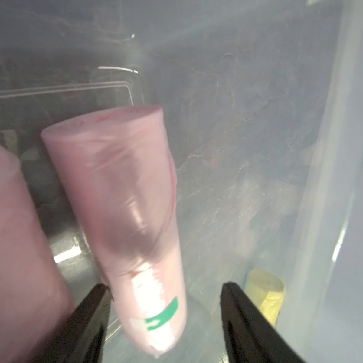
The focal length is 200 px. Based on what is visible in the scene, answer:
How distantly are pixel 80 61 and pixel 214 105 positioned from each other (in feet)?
0.34

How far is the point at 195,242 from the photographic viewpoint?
7.64 inches

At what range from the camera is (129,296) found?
0.10 metres

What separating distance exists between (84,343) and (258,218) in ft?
0.84

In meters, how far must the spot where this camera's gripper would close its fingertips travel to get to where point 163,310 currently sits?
0.02

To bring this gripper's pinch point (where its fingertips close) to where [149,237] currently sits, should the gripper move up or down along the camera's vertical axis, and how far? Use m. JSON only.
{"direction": "up", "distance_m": 0.025}

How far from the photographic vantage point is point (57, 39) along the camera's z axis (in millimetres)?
79

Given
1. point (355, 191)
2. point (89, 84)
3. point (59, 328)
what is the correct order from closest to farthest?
point (59, 328)
point (89, 84)
point (355, 191)

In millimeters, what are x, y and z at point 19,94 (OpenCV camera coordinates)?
(-65, -33, 75)

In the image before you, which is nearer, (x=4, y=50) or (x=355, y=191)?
(x=4, y=50)

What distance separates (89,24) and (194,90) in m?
0.07

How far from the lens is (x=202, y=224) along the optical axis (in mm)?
193

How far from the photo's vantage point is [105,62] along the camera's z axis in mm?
95

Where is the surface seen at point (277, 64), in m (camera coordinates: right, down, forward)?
(0.095, -0.110, 0.214)

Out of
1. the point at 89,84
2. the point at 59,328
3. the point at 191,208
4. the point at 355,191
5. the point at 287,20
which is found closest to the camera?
the point at 59,328

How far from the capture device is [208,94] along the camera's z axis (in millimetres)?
153

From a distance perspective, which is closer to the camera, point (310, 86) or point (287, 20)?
point (287, 20)

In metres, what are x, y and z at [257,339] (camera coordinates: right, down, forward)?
(0.023, 0.045, 0.066)

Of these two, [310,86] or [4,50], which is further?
[310,86]

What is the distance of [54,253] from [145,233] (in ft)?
0.18

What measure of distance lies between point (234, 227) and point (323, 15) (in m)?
0.27

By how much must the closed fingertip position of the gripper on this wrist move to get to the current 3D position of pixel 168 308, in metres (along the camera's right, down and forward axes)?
(0.002, 0.016, 0.017)

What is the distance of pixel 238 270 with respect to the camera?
28.9 cm

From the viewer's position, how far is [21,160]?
0.265 ft

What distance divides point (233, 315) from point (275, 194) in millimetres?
255

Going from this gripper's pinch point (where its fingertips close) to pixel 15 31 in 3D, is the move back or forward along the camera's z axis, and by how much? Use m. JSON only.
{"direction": "back", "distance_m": 0.026}

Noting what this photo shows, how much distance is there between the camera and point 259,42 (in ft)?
0.60
